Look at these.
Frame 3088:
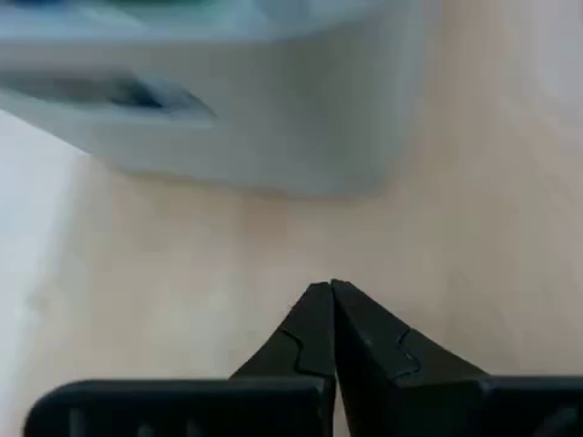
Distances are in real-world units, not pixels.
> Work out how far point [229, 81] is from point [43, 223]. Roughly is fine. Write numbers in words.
Thirteen centimetres
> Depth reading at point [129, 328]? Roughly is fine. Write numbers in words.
Thirteen centimetres
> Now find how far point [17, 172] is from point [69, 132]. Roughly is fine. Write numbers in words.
Eight centimetres
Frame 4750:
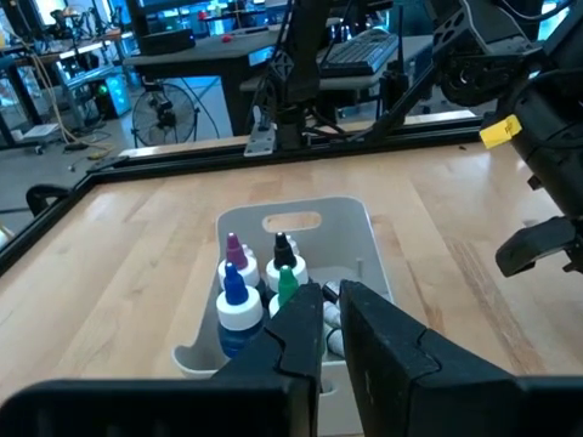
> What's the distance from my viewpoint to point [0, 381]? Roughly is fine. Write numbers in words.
Thirty-four centimetres
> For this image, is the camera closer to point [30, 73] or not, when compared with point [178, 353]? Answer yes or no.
No
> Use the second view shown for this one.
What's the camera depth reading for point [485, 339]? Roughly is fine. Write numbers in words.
Thirty-one centimetres
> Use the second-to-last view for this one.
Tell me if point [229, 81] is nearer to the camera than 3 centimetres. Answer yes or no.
No
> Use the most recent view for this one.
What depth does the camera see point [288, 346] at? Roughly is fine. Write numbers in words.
Seven centimetres
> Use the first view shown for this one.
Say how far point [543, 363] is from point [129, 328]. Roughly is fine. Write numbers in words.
Twelve centimetres
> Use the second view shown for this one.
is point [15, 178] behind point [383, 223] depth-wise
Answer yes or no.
Yes
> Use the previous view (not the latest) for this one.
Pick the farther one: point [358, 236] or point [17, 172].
Point [17, 172]
